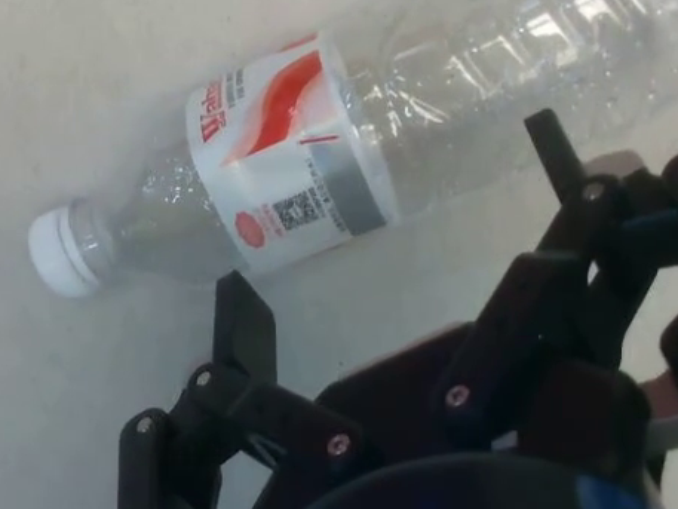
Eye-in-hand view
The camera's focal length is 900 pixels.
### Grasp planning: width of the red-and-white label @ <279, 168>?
Roughly 4.6 centimeters.

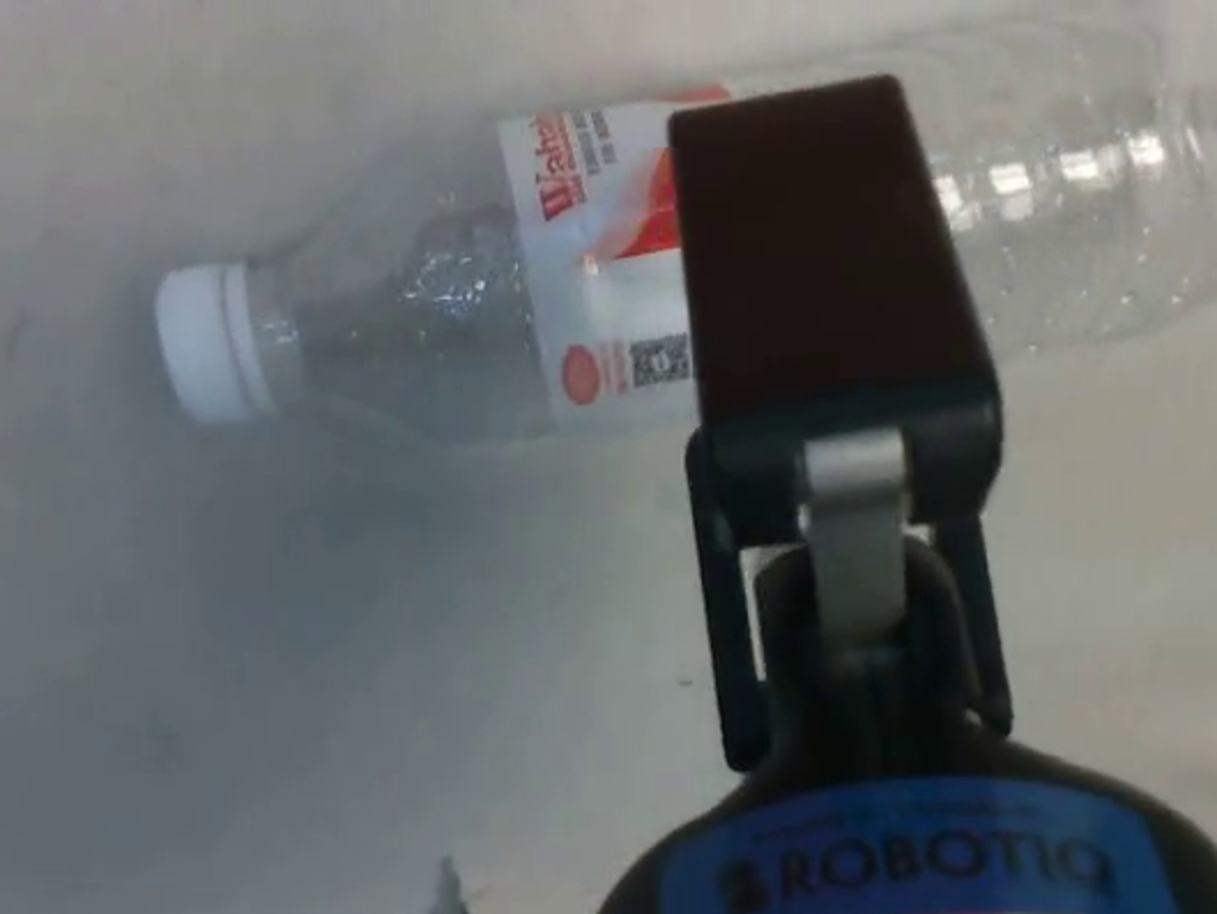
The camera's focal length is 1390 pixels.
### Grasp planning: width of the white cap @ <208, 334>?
Roughly 1.8 centimeters.

